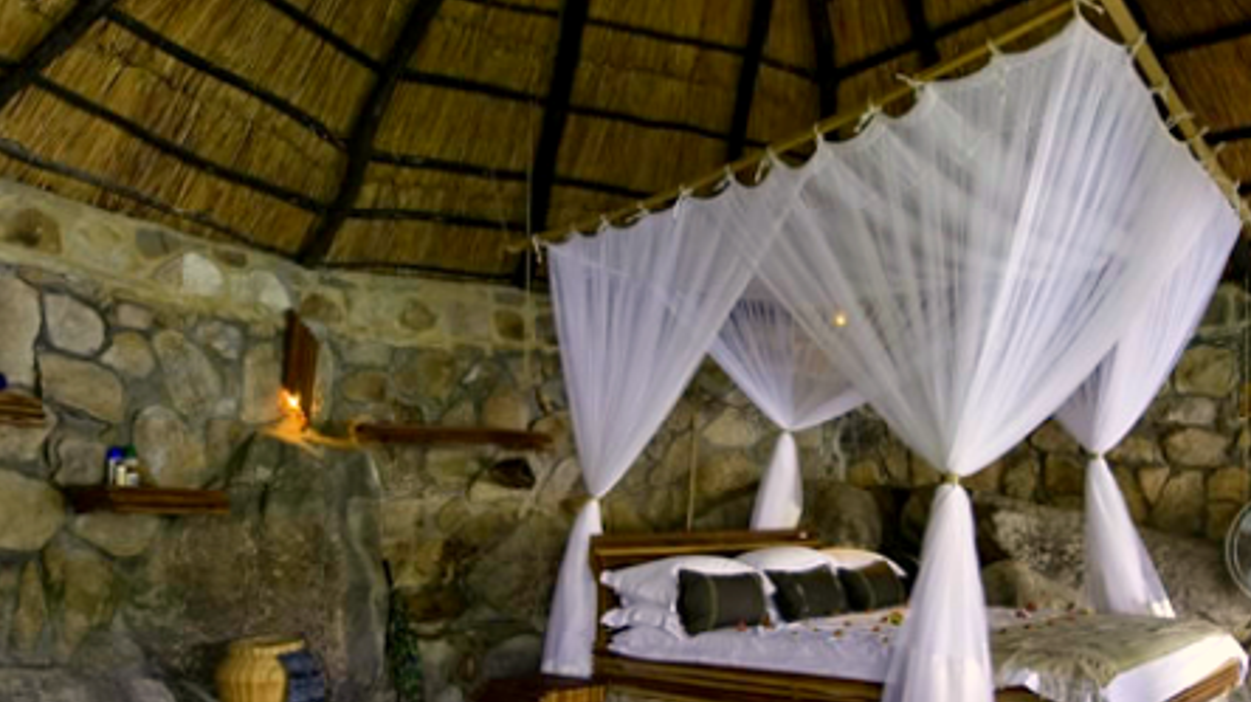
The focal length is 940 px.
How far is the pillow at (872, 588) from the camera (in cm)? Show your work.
Endpoints: (844, 592), (905, 580)
Real size ≈ 34.5 cm
Size in pixels = √((905 − 844)² + (592 − 580)²) = 62 px
Distance = focal length × real size ÷ size in pixels = 940 × 34.5 ÷ 62 = 523.1 cm
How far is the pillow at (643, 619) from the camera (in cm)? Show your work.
Endpoints: (600, 623), (687, 634)
Real size ≈ 41.9 cm
Size in pixels = √((687 − 600)² + (634 − 623)²) = 88 px
Distance = focal length × real size ÷ size in pixels = 940 × 41.9 ÷ 88 = 447.6 cm
